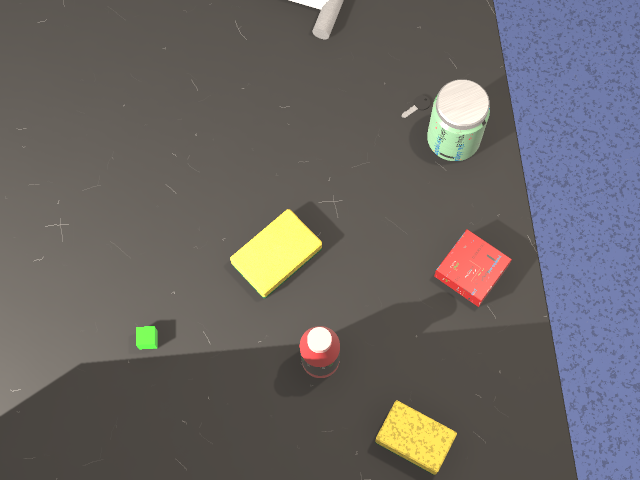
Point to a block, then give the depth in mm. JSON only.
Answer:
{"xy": [146, 337], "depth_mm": 1273}

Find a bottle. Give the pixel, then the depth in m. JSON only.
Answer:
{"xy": [320, 351], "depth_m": 1.180}

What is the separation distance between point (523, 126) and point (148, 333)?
1.24 metres

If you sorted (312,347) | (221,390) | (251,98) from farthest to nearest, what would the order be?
(251,98) → (221,390) → (312,347)

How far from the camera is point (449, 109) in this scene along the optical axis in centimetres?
128.7

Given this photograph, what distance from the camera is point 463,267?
1.30 meters

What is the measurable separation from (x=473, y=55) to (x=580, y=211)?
82.1 cm

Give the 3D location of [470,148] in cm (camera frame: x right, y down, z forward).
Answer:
(21.1, -12.8, 134.7)

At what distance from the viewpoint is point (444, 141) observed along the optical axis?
1330 millimetres

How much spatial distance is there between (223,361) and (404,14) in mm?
599

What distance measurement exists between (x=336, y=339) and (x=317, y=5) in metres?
0.54

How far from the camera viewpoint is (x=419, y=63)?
4.722 feet

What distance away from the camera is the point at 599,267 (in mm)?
2107

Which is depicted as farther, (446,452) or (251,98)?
(251,98)

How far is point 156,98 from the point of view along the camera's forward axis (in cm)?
142.5

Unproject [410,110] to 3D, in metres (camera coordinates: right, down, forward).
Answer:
(0.133, -0.190, 1.409)

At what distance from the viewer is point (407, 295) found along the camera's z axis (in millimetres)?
1314

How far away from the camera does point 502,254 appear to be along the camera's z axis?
51.23 inches

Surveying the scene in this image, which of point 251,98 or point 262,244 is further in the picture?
point 251,98
